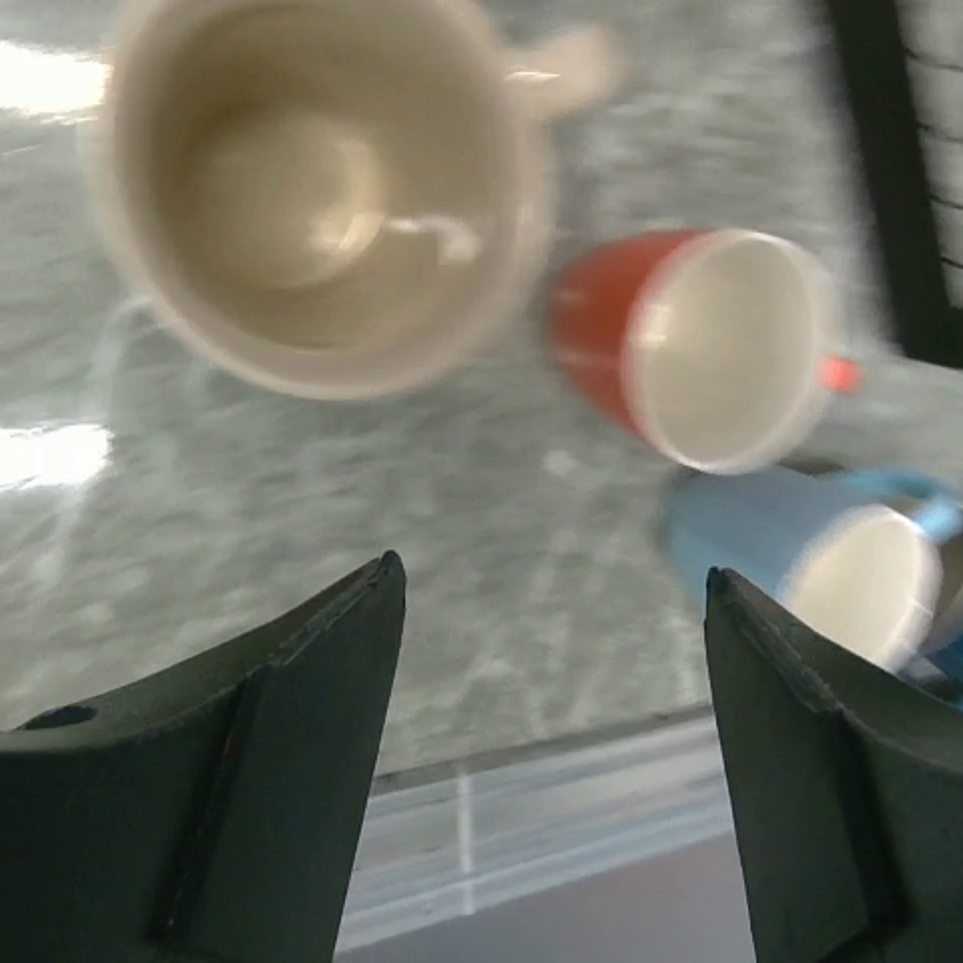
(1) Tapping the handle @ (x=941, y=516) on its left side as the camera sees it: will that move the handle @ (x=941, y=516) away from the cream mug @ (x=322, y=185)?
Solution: yes
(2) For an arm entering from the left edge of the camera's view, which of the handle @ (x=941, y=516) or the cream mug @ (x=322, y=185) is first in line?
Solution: the cream mug
